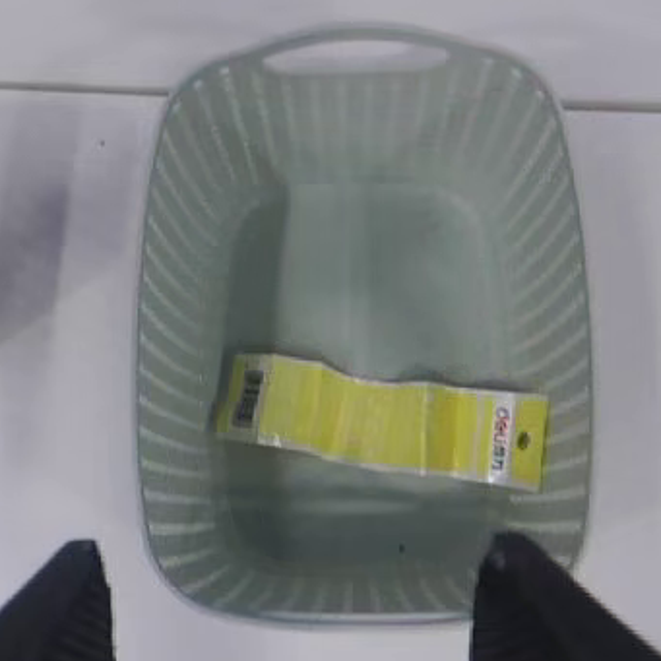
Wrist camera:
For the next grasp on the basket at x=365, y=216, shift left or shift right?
right
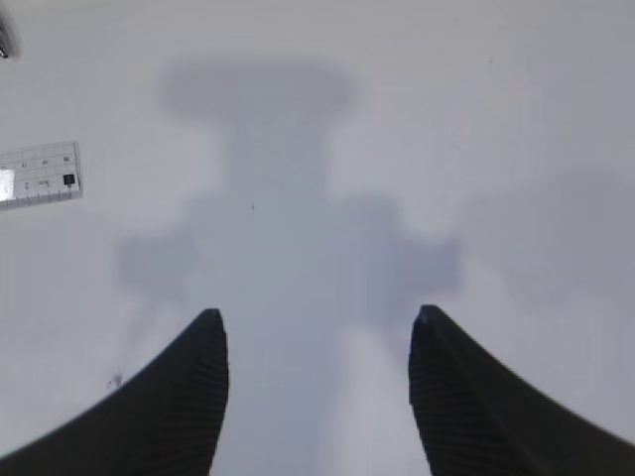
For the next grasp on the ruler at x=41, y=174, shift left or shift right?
left
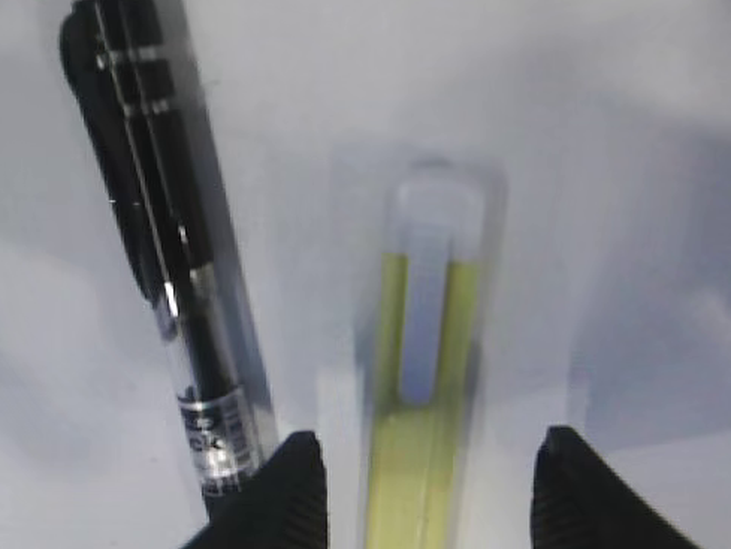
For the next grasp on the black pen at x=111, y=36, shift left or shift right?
left
